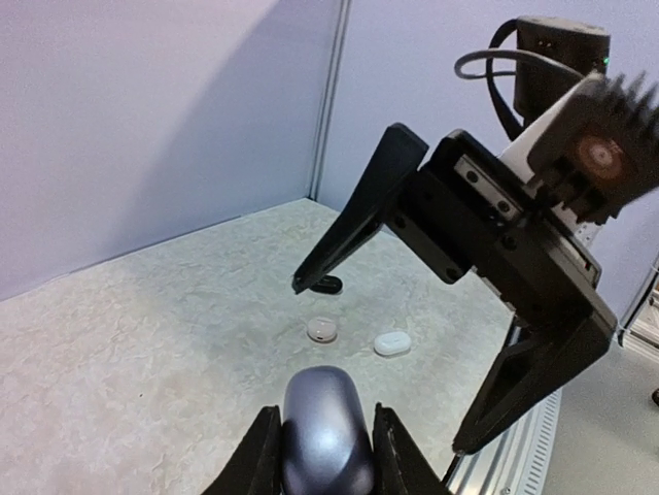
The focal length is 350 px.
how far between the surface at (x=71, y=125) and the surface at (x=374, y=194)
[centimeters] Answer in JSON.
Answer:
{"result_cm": 61.5}
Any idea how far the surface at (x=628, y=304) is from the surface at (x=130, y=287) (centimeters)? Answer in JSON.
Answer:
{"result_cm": 112.6}
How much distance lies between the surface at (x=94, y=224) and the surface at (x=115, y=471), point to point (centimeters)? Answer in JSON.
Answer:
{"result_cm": 48.2}
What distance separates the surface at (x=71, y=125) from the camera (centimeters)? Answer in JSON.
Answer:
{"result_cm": 48.4}
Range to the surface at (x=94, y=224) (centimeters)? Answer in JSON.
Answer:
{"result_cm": 59.5}
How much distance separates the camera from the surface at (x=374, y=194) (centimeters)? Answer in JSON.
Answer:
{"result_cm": 13.5}
